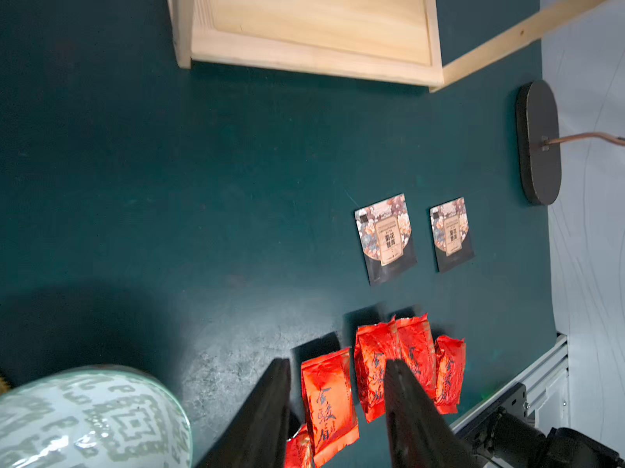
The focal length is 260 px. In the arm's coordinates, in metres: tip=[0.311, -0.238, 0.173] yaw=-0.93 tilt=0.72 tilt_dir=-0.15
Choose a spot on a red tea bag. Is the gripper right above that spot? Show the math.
Red tea bag: pixel (329, 398)
Going straight down, the gripper lands at: (243, 290)
Gap right in the picture ≈ 0.076 m
Gap up in the picture ≈ -0.103 m
Picture right, in the arm's axes = (cos(yaw), sin(yaw)) = (cos(-0.93), sin(-0.93)) = (0.598, -0.802)
Picture up, in the arm's axes = (-sin(yaw), cos(yaw)) = (0.802, 0.598)
Move = gap right × picture right + gap up × picture up = 0.076 × (0.598, -0.802) + (-0.103) × (0.802, 0.598) = (-0.037, -0.123) m
Target = tip + move = (0.311, -0.238) + (-0.037, -0.123) = (0.274, -0.361) m
Length of the move = √((-0.037)² + (-0.123)²) = 0.128 m
Lined up (within 0.02 m)? 0.128 ≥ 0.02, so no
